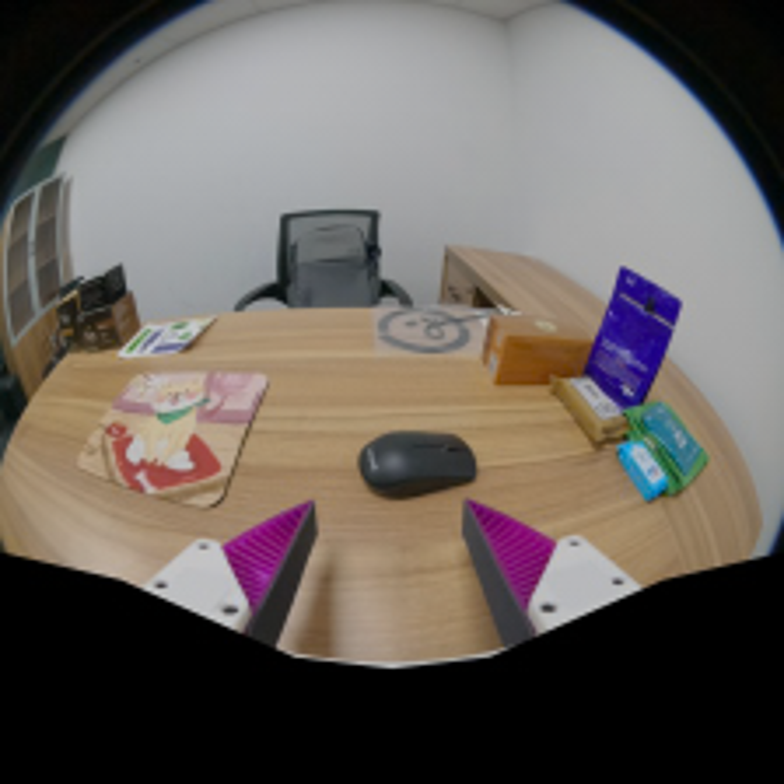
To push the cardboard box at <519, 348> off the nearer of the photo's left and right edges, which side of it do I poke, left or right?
Left

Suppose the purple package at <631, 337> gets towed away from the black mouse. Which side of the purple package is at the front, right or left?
Right

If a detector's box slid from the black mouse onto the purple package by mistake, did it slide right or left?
Right

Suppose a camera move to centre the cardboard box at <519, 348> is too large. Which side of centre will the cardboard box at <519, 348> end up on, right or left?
Left

